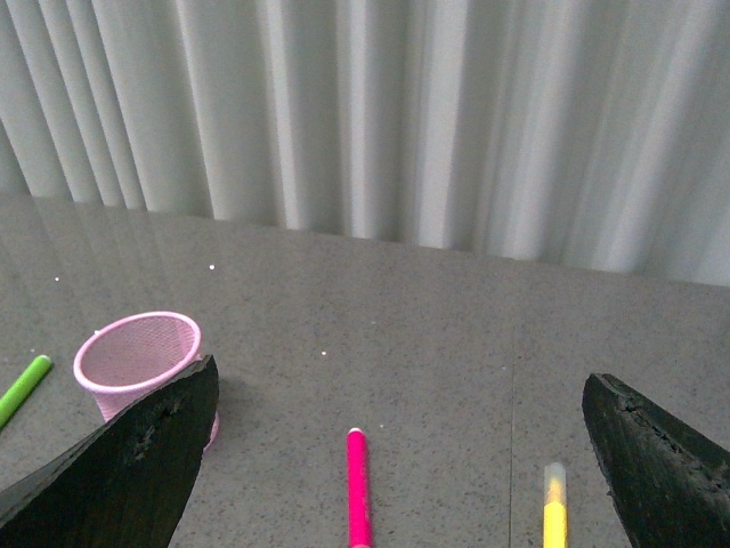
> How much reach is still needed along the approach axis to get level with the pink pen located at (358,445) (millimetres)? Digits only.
176
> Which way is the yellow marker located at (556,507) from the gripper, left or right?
right
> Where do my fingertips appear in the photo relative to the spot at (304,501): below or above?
Above.
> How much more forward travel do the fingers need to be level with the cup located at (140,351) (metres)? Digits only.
0.225
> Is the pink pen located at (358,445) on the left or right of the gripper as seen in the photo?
left
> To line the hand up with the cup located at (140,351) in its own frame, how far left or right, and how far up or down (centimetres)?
left 19.9, down 17.5
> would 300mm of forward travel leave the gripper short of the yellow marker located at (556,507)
No.
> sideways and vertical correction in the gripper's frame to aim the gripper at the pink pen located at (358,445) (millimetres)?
left 14, down 233
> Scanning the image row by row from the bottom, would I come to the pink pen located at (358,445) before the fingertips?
Yes.
